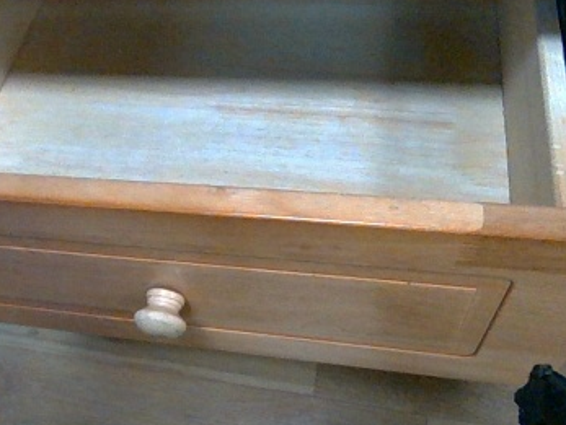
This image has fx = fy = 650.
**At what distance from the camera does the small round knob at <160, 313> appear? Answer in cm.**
29.1 centimetres

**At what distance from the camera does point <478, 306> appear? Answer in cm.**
27.6 centimetres

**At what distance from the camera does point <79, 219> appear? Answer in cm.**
25.9 centimetres

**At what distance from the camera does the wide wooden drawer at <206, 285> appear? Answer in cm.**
29.1 centimetres

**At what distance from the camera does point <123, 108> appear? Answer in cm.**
42.1 centimetres

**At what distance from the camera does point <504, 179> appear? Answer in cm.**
37.5 centimetres

